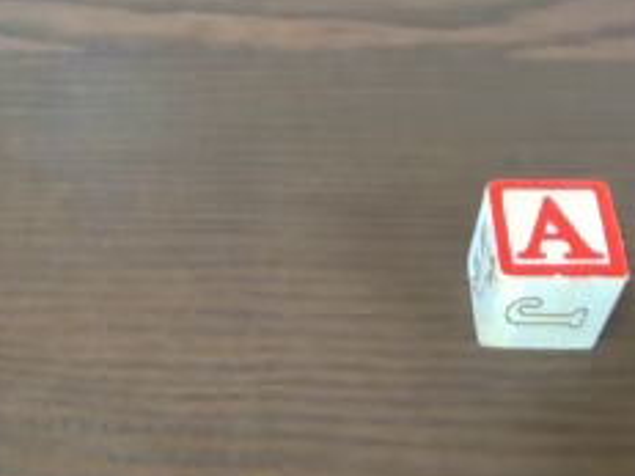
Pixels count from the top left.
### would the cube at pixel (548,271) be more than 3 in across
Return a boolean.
false

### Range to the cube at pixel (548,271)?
The camera is 0.202 m from the cube at pixel (548,271).

